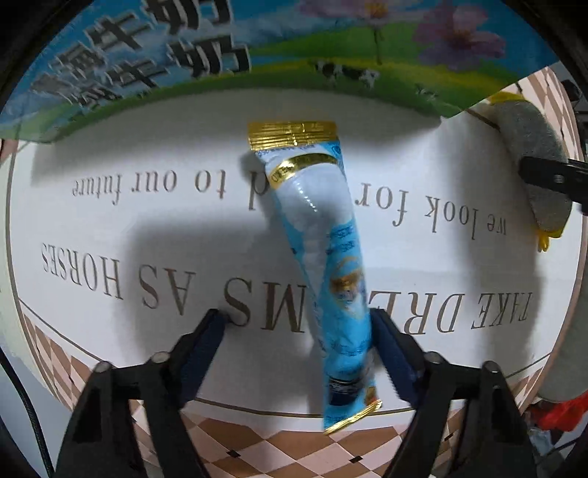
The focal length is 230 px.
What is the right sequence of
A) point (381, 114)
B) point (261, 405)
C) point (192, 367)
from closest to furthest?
1. point (192, 367)
2. point (381, 114)
3. point (261, 405)

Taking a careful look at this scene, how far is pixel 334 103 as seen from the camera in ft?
0.314

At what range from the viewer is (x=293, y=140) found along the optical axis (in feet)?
0.281

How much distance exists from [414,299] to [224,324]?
0.343 ft

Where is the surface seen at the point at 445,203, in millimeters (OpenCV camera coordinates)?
(83, -25, 103)

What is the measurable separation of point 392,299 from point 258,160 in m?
0.099

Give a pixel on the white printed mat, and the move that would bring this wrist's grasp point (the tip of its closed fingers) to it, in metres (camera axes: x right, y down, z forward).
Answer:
[110,206], offset (-0.115, -0.061, -0.027)

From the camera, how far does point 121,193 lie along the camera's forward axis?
102 mm

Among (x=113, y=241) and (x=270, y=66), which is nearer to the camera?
(x=270, y=66)

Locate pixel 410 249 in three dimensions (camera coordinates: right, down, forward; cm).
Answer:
(6.0, 0.0, 10.7)

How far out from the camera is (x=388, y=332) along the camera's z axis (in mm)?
88

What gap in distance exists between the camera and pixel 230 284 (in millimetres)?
110

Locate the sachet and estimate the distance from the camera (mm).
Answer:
(323, 257), 89 mm

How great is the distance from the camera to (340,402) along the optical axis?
0.095 meters

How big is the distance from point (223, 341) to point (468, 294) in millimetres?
153

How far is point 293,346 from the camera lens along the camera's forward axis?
0.115 m

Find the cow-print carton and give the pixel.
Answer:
(257, 55)

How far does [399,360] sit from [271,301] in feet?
0.220

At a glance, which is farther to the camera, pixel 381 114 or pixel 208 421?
pixel 208 421

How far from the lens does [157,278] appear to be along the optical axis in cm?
11.0
